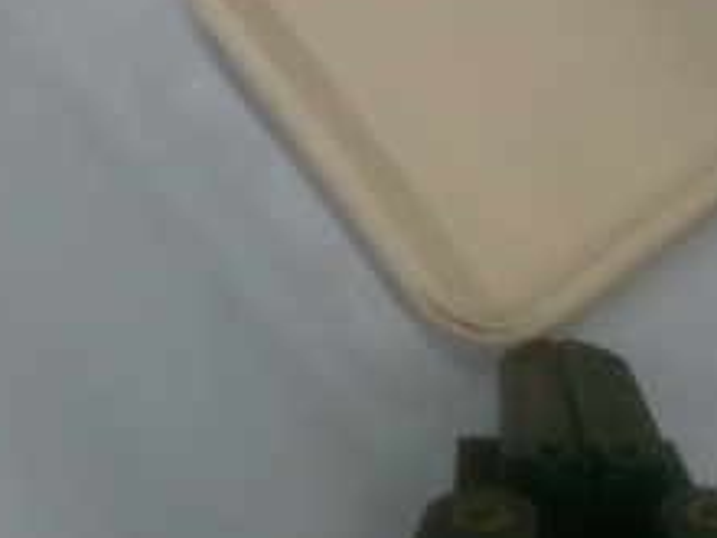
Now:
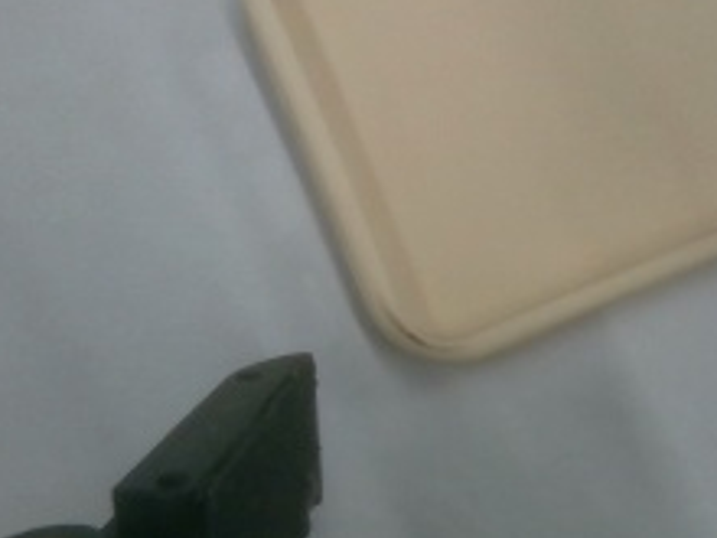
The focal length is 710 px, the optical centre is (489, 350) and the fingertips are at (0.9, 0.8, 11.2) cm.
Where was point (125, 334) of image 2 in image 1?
[173, 387]
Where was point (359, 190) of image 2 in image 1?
[375, 177]
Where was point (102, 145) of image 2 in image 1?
[94, 188]
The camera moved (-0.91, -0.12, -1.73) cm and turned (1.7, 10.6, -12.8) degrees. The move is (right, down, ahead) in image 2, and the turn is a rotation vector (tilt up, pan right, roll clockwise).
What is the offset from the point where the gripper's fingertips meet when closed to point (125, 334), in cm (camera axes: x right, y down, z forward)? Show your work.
Same point in image 1: (173, 387)
Lens distortion: small
Without the rotation = (173, 387) rotated by (-1.7, -10.6, 12.8) degrees = (-3, 319)
Shift in x = -3 - 125 = -128 px
Pixels from centre = -3 - 489 = -492 px
Depth = (focal length * move right - pixels from centre * move ahead) / shift = (710 * (-0.91) - (-492) * (-1.73)) / (-128) = (-646.1 - 851.16) / (-128) = -1497.26 / (-128) = 11.7 cm
Right of the camera = (x - centre x) * depth / focal length = (125 - 489) * 11.7 / 710 = -6.0 cm
Down from the camera = (y - centre y) * depth / focal length = (334 - 350) * 11.7 / 710 = -0.3 cm
Offset = (right, down, depth) - fingertips = (-6.0, -0.3, 11.7) - (0.9, 0.8, 11.2) = (-6.9, -1.1, 0.5) cm
Between the fingers? no
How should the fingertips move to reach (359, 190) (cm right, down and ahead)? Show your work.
Same point in image 1: (375, 177)
Lens distortion: small
Without the rotation = (375, 177) rotated by (-1.7, -10.6, 12.8) degrees = (278, 156)
Shift in x = 278 - 359 = -81 px
Pixels from centre = 278 - 489 = -211 px
Depth = (focal length * move right - pixels from centre * move ahead) / shift = (710 * (-0.91) - (-211) * (-1.73)) / (-81) = (-646.1 - 365.03) / (-81) = -1011.13 / (-81) = 12.5 cm
Right of the camera = (x - centre x) * depth / focal length = (359 - 489) * 12.5 / 710 = -2.3 cm
Down from the camera = (y - centre y) * depth / focal length = (190 - 350) * 12.5 / 710 = -2.8 cm
Offset = (right, down, depth) - fingertips = (-2.3, -2.8, 12.5) - (0.9, 0.8, 11.2) = (-3.2, -3.6, 1.3) cm
Between the fingers? no
